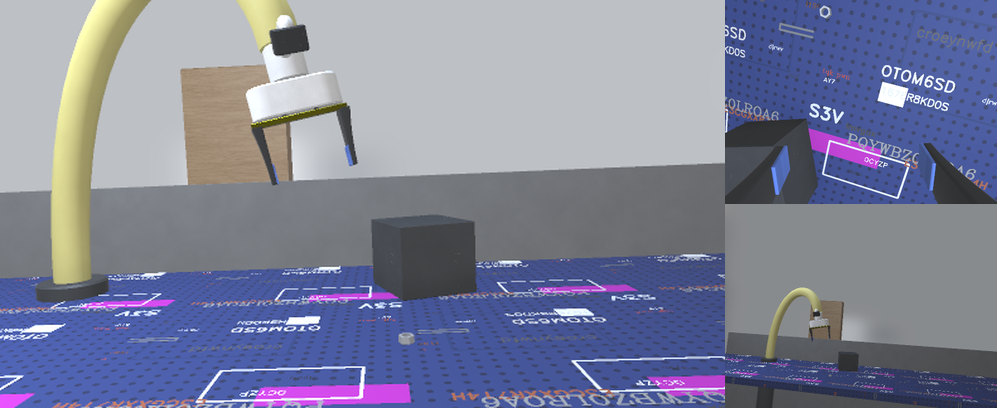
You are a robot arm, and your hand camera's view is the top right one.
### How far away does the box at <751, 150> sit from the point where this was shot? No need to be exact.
That's 22 cm.

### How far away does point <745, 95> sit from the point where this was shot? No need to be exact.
That's 31 cm.

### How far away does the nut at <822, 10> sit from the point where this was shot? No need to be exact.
That's 25 cm.

